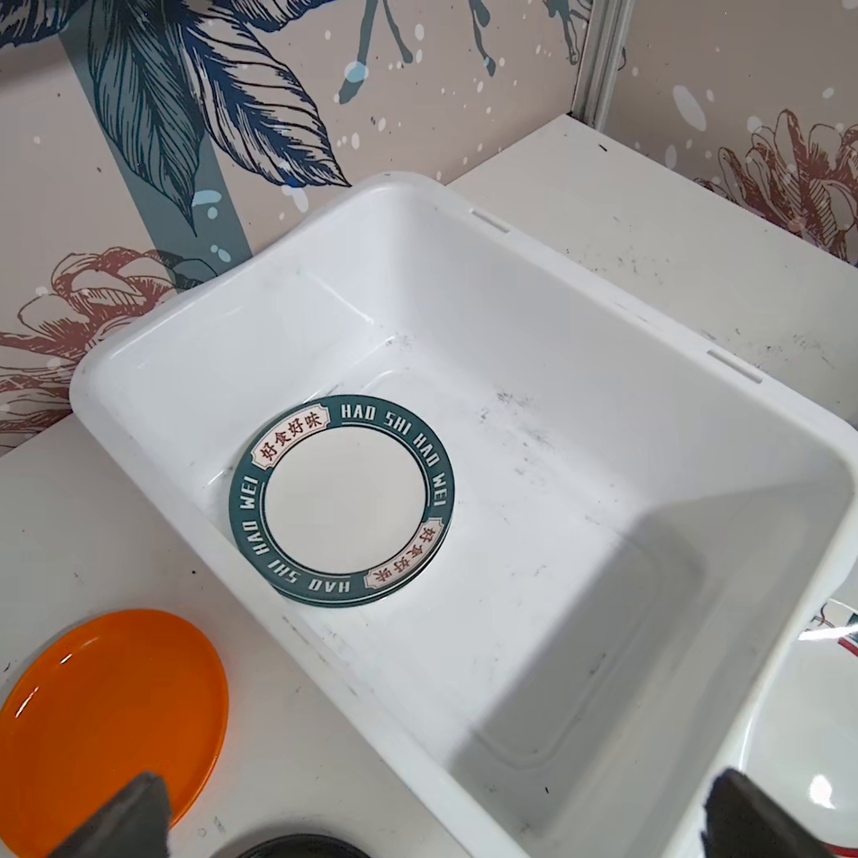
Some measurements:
Decreasing the gripper's distance from the white plastic bin at pixel (x=670, y=499) requires a lateral move to the right.
The white plastic bin at pixel (x=670, y=499) sits, compared with the orange plate at pixel (x=114, y=707), to the right in the photo.
The way the orange plate at pixel (x=114, y=707) must go, vertically in the frame, to land at the white plastic bin at pixel (x=670, y=499) is up.
